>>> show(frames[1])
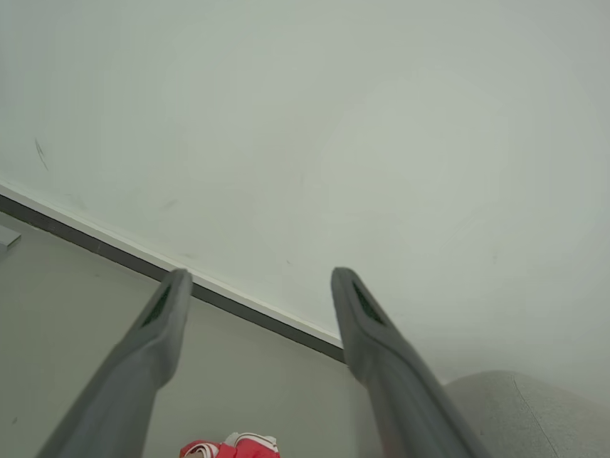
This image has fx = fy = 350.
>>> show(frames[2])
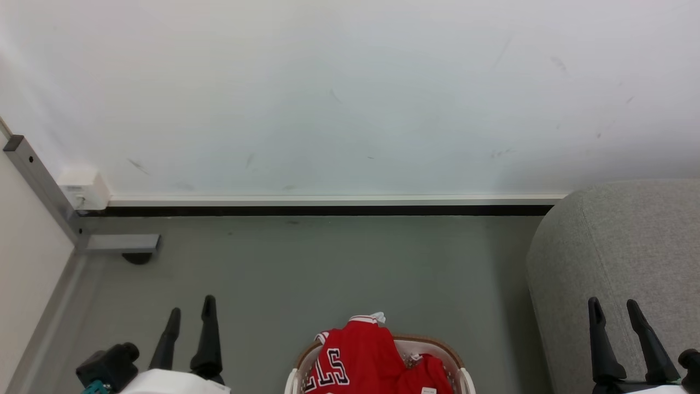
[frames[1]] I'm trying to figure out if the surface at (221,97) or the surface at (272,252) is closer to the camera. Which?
surface at (221,97)

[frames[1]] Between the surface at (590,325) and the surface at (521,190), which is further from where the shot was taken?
surface at (590,325)

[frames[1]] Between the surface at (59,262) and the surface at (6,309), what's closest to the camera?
surface at (6,309)

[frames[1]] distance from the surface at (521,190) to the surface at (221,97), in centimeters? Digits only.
57.4

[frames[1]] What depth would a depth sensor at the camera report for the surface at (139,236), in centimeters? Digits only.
71.7

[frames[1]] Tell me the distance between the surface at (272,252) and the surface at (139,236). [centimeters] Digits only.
29.4

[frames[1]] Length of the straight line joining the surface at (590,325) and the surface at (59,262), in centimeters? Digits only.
120.5

